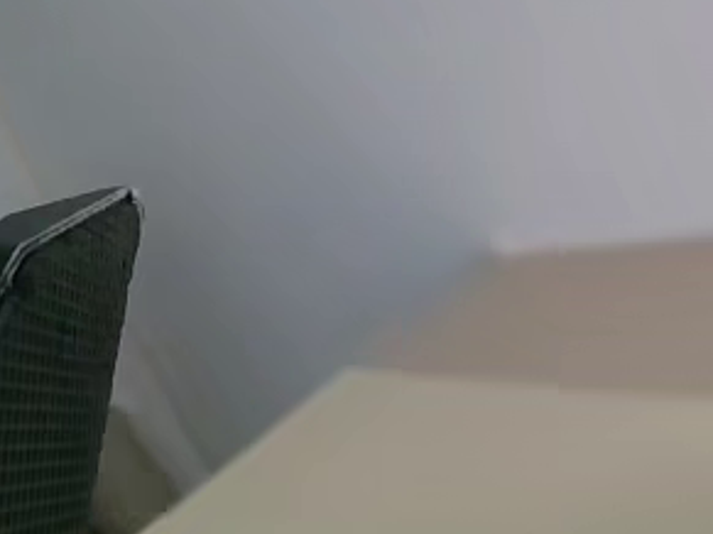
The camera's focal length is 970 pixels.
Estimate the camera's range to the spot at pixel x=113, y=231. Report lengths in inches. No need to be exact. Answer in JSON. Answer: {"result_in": 4}
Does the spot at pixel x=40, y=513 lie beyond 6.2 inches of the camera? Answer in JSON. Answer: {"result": false}
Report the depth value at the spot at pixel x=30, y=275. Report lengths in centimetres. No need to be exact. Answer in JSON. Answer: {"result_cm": 7}
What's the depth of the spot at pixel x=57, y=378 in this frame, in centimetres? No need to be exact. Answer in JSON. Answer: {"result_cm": 8}
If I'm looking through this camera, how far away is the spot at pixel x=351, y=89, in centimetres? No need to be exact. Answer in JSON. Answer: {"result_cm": 87}
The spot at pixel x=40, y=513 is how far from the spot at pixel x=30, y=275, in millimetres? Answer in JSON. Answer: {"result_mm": 18}
